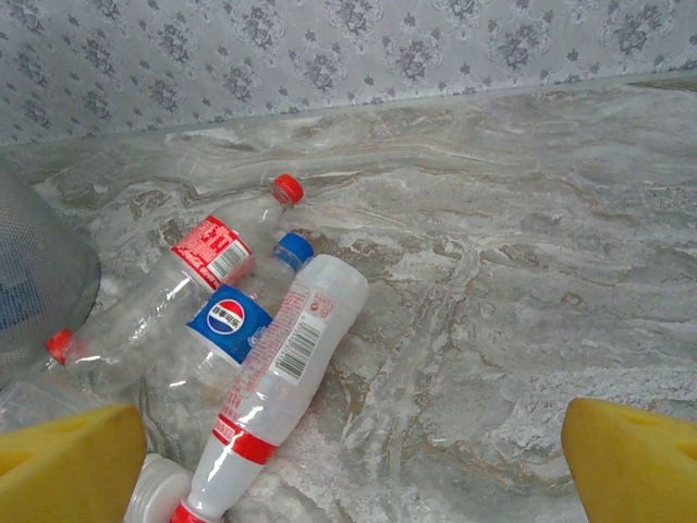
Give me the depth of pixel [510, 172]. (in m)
around 0.406 meters
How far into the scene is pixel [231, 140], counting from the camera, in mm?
around 545 millimeters
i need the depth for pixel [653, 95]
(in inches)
around 16.6 inches
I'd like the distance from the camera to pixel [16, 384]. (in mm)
around 340 millimeters
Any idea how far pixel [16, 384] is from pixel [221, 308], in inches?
around 7.4 inches
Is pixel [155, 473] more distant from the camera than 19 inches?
nope
